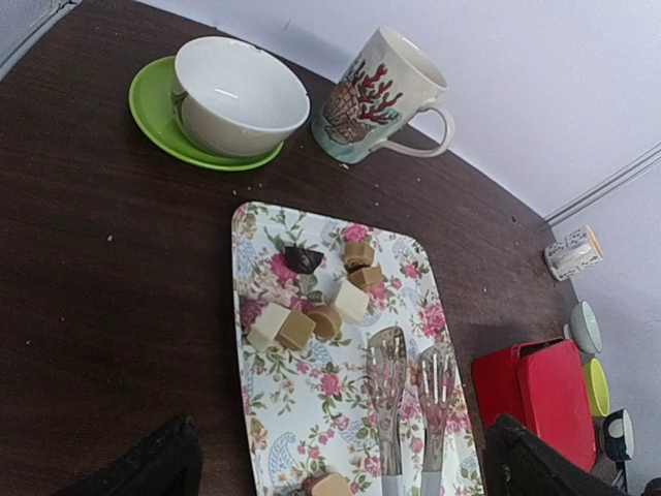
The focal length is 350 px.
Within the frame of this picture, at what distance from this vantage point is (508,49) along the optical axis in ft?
1.459

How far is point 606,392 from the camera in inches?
20.18

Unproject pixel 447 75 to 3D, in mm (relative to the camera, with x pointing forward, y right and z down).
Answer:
(495, 175, -296)

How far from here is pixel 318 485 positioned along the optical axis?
0.190m

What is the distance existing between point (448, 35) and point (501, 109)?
195 millimetres

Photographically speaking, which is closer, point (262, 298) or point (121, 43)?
point (262, 298)

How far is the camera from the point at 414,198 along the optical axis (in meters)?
0.440

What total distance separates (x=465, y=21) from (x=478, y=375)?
18.85 inches

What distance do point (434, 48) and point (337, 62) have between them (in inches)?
5.90

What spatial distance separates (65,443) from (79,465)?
0.014 metres

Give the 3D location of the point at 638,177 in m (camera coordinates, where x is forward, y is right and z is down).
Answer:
(0.691, 0.817, -0.221)

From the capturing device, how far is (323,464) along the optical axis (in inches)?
8.18

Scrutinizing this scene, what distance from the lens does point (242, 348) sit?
0.658 ft

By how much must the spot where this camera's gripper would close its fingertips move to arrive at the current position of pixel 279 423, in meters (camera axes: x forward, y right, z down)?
(0.113, -0.040, 0.054)

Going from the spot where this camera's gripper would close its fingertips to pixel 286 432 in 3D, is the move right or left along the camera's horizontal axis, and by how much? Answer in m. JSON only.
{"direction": "left", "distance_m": 0.036}

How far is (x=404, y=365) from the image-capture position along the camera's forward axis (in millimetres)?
292

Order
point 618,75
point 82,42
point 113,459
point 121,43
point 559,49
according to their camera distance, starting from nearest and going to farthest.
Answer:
point 113,459 < point 82,42 < point 121,43 < point 559,49 < point 618,75

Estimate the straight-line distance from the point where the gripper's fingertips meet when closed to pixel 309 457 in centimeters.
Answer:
13.8

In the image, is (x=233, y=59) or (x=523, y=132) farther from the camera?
(x=523, y=132)

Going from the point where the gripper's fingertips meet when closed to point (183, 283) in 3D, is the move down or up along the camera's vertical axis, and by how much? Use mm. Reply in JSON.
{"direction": "up", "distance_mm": 36}

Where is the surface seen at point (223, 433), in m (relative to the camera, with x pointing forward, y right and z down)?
(0.185, -0.070, 0.106)

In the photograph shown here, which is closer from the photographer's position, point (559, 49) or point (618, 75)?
point (559, 49)

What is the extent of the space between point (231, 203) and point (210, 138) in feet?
0.192

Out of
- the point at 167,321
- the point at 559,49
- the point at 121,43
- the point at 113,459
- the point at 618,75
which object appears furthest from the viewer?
the point at 618,75

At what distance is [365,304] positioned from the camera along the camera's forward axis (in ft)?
0.906

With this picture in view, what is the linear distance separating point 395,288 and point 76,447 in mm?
289

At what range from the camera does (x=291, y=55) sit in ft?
1.439
